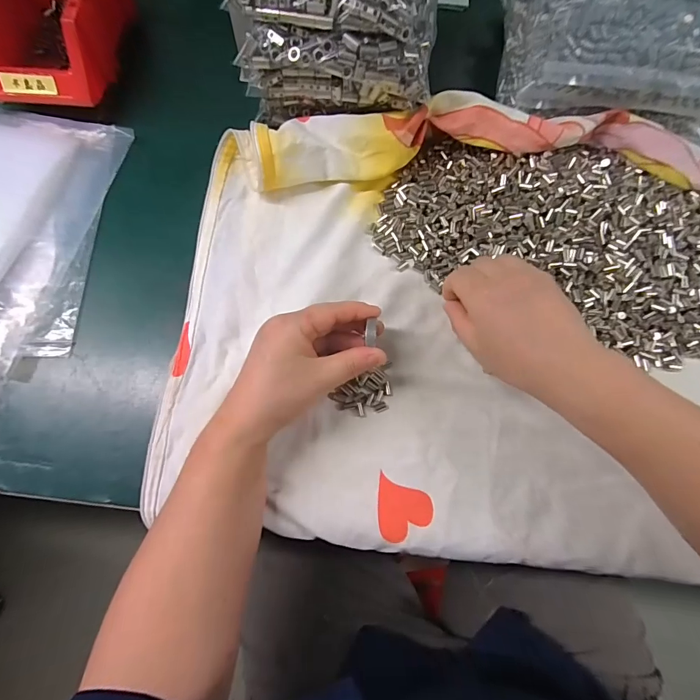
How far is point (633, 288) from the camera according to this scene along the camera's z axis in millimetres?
352

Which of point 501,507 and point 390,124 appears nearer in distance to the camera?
point 501,507

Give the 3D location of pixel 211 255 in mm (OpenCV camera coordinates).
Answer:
(-128, -88, 343)

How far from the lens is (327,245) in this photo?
0.353 meters

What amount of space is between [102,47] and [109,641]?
0.499 m

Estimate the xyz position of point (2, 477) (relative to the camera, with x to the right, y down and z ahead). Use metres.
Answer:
(-0.268, 0.097, 0.285)

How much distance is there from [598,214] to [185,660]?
1.464ft

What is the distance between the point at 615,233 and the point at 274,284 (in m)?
0.299

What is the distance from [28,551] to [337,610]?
100.2 centimetres

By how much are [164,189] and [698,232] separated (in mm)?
495

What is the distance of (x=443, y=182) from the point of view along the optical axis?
14.47 inches

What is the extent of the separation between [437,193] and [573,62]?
0.141 meters

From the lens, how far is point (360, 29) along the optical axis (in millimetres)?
285

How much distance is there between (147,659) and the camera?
0.227 meters

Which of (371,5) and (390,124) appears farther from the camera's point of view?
(390,124)

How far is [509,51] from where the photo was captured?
0.395 metres

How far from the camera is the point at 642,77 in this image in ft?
1.073

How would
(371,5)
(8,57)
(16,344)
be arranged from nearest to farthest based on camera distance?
(371,5), (16,344), (8,57)

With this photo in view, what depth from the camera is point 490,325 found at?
28.4 cm

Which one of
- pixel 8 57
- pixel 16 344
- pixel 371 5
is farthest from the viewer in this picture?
pixel 8 57

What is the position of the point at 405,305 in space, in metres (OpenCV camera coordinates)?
(0.047, -0.041, 0.348)

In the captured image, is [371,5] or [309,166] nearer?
[371,5]

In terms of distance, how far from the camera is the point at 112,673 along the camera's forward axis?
0.749 feet
